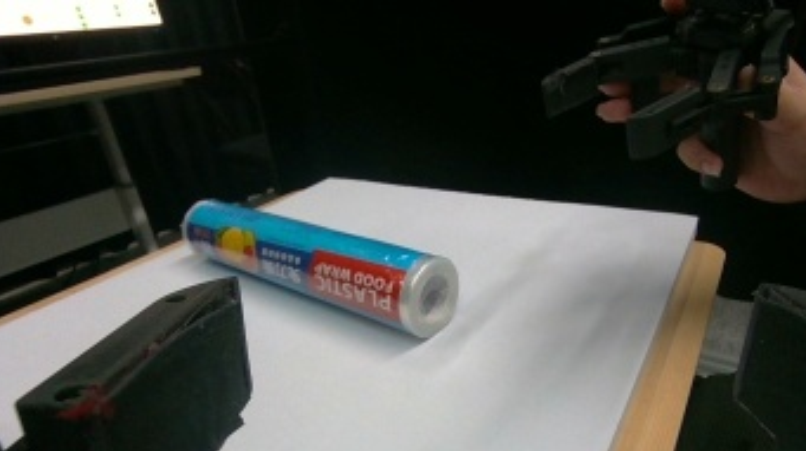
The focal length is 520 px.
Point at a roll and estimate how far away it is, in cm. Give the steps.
Location: (308, 268)
Endpoints: (309, 297), (331, 229)
Apparent span = sqrt((331 - 309)^2 + (297 - 229)^2) = 71 px
Actual span: about 5.8 cm
Depth = focal length * actual span / apparent span = 520 * 5.8 / 71 = 42.5 cm
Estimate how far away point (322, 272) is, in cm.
40.4
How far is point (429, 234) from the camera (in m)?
0.559
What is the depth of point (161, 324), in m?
0.076
